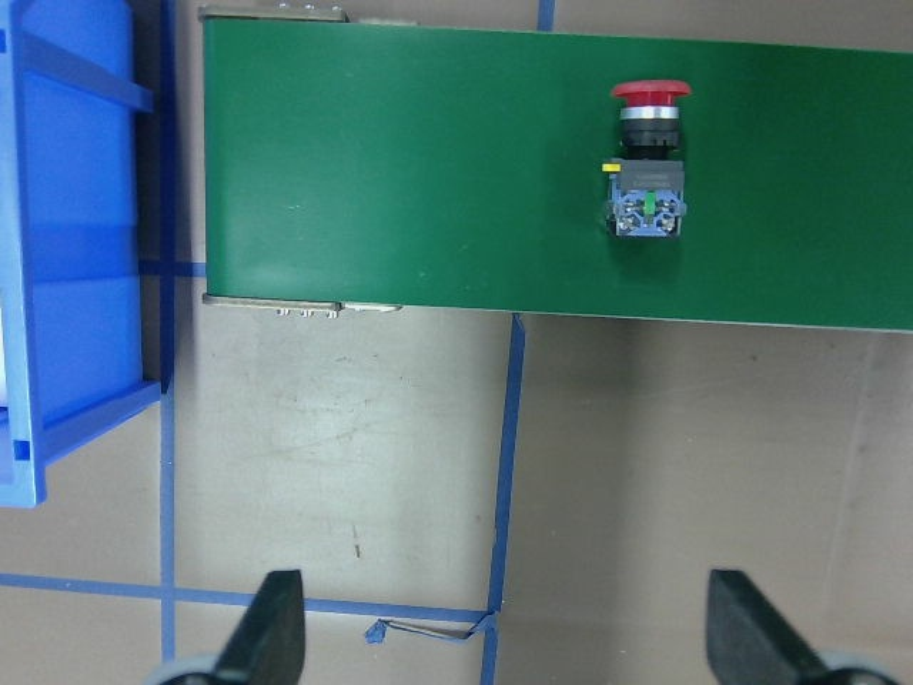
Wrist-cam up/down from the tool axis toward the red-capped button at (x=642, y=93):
up
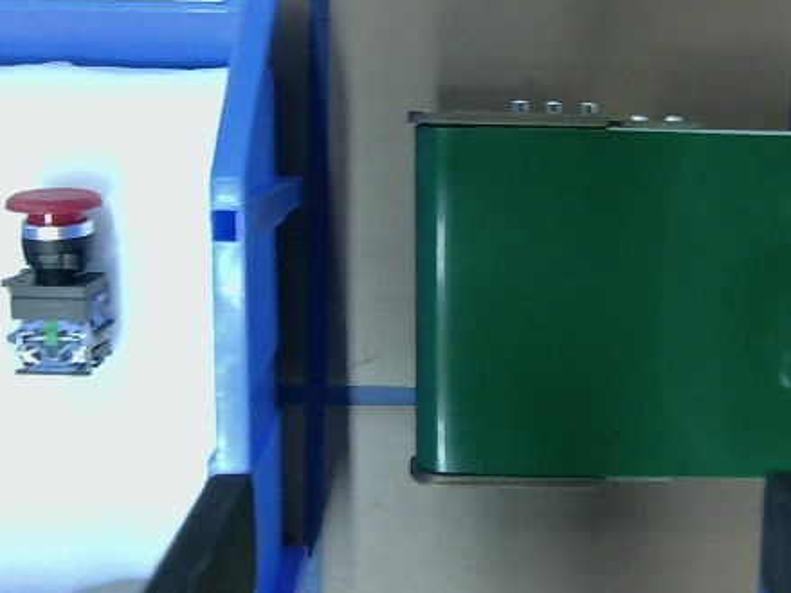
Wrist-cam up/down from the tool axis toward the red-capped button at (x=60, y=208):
up
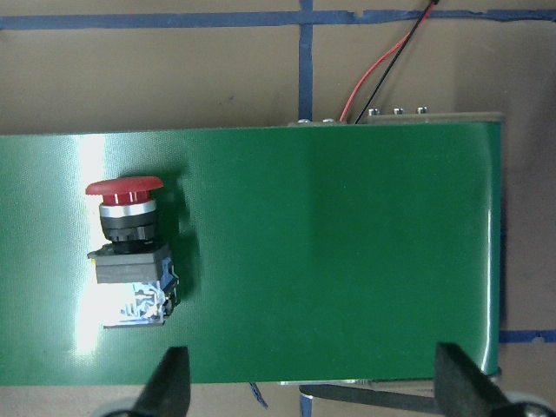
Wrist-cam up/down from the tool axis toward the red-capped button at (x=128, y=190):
up
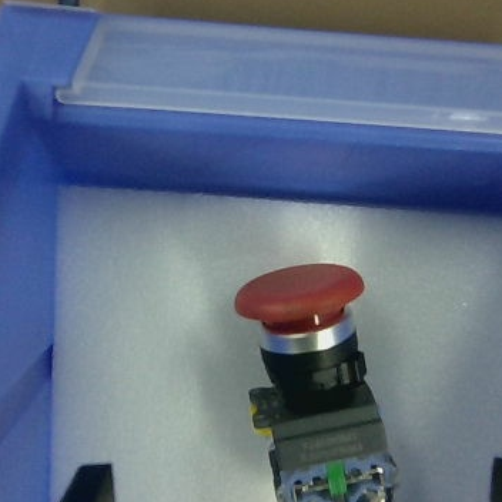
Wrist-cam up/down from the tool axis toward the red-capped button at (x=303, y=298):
up
